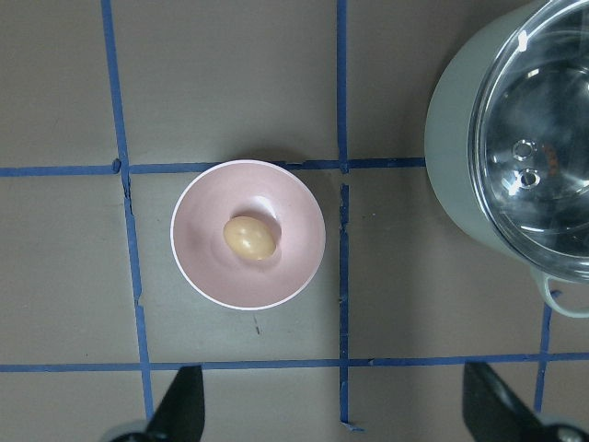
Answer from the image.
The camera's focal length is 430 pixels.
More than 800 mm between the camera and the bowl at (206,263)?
no
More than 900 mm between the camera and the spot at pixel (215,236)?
no
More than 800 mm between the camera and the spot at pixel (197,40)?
no
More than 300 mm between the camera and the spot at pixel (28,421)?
yes
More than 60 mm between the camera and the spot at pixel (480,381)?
yes
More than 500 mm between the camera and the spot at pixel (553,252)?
no
